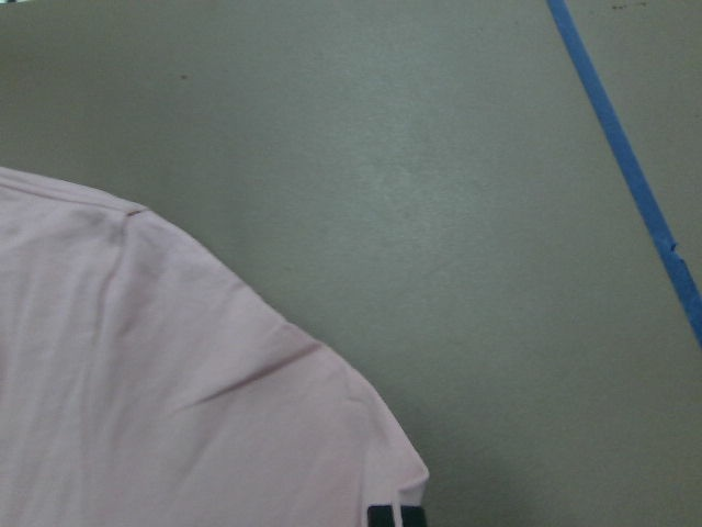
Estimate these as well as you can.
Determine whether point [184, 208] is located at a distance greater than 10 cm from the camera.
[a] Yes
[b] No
a
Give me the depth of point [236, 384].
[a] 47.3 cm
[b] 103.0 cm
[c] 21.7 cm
c
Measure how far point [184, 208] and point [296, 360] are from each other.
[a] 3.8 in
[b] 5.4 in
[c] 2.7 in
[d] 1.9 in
a
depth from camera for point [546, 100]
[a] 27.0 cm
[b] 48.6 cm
a
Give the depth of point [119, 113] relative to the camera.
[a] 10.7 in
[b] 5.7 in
a
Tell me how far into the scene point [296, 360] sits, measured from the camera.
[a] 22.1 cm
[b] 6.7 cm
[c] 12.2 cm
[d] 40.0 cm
a
